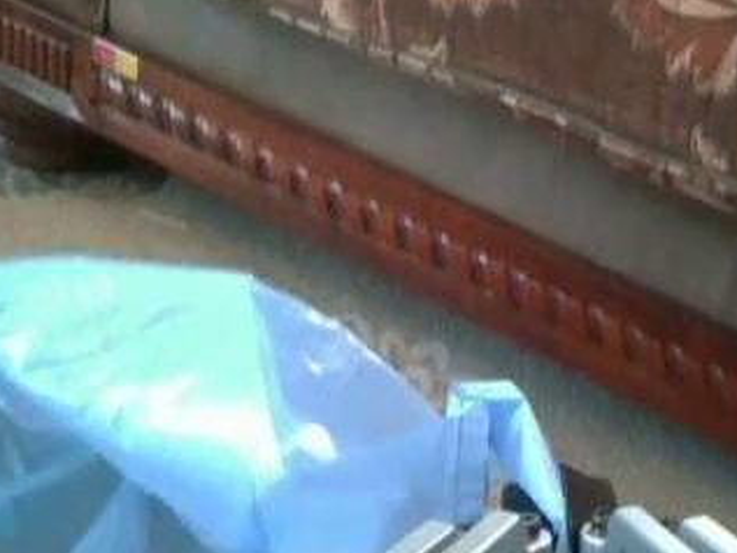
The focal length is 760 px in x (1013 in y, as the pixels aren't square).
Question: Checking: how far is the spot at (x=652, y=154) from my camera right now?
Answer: approximately 55.4 centimeters

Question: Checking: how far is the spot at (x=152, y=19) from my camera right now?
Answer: approximately 82.7 centimeters

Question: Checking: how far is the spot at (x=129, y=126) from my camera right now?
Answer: approximately 86.1 centimeters

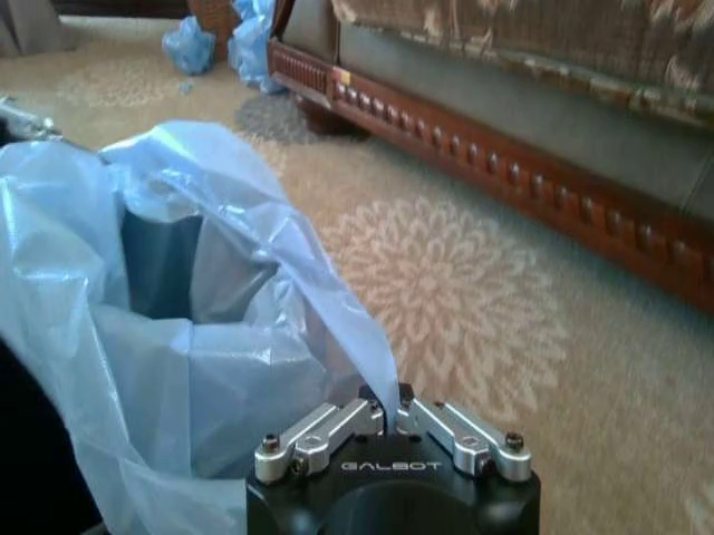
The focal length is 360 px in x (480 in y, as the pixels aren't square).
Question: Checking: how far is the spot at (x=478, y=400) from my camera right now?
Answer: approximately 48.6 centimeters

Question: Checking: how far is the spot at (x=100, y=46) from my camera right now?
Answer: approximately 140.6 centimeters

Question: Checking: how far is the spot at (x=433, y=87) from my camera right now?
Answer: approximately 68.3 centimeters

